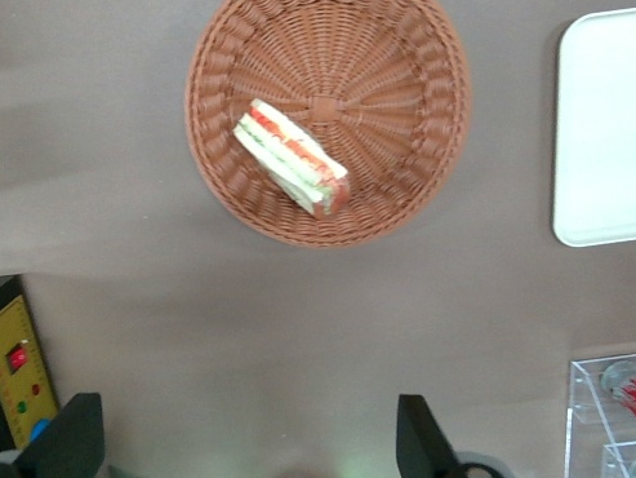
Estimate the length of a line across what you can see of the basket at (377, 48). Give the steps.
Physical size: about 28.9 cm
Edge pixels: (188, 84), (467, 115)
Apparent size = sqrt((467 - 188)^2 + (115 - 84)^2) = 281 px
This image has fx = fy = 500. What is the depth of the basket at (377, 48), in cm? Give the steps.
Distance from the camera = focal length * physical size / apparent size = 500 * 28.9 / 281 = 51.4 cm
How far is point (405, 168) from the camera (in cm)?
56.7
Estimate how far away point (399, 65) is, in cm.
54.3
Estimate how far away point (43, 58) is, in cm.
54.5
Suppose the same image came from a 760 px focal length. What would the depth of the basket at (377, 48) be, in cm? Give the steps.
Distance from the camera = focal length * physical size / apparent size = 760 * 28.9 / 281 = 78.2 cm
